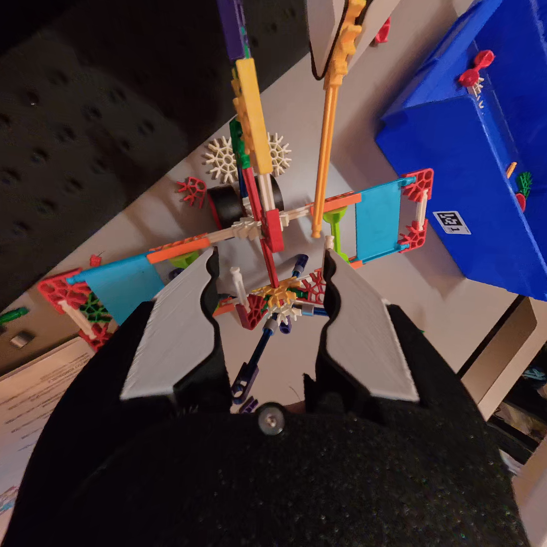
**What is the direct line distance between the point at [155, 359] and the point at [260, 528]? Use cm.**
4.8

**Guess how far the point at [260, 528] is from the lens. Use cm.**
3.8

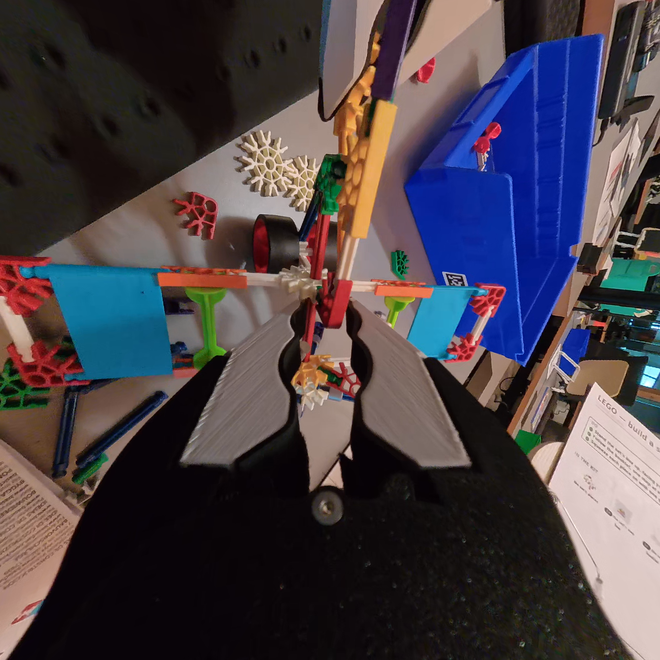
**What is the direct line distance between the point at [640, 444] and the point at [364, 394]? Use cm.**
41.9

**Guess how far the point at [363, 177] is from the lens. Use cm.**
9.4

